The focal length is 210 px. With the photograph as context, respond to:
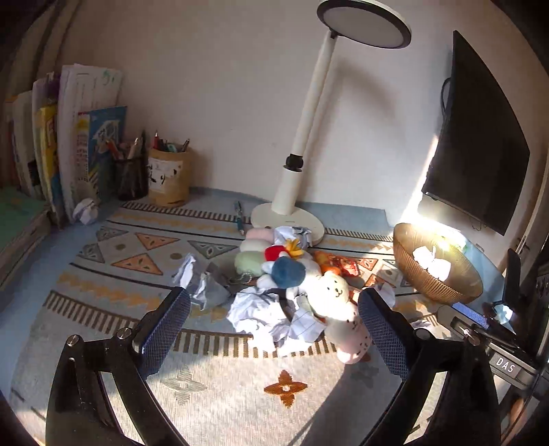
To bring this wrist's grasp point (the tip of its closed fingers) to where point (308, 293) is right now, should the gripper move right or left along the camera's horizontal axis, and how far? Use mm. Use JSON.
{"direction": "right", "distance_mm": 39}

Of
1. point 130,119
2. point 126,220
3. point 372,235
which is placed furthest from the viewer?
point 372,235

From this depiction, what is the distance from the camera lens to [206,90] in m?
0.373

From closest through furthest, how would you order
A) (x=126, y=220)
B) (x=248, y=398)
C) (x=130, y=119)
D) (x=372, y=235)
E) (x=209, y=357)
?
(x=248, y=398), (x=209, y=357), (x=126, y=220), (x=130, y=119), (x=372, y=235)

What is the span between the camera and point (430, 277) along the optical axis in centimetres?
27.2

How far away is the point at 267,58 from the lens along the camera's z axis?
34.8cm

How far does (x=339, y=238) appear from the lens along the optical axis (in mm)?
461

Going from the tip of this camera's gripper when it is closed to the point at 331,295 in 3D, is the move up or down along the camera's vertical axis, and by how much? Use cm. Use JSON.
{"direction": "down", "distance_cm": 3.3}

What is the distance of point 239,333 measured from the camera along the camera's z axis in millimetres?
217

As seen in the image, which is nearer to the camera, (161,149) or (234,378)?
(234,378)

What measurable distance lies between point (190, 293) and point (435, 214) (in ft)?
2.709

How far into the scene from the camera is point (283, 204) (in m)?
0.448

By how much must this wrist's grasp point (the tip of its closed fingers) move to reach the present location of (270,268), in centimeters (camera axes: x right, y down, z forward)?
(-0.1, 1.1, 11.3)

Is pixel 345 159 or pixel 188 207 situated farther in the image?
pixel 345 159

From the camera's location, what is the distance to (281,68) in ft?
1.194

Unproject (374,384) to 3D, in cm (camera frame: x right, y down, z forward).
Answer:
(12.1, 18.3, 17.6)

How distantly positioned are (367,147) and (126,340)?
57.6cm

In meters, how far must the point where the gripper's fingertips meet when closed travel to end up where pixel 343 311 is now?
0.115

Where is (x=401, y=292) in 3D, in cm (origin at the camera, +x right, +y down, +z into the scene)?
(24.6, 12.1, 33.5)

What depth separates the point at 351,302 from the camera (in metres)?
0.214

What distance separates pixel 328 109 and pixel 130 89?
475 mm

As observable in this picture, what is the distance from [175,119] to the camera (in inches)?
15.56

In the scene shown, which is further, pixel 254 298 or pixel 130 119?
pixel 130 119

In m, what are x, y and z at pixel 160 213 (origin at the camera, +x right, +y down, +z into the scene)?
(-0.225, -0.031, 0.382)

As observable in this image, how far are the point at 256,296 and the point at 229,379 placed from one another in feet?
0.310

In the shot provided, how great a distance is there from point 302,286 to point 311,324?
5.3cm

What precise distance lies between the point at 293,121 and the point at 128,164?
37.6cm
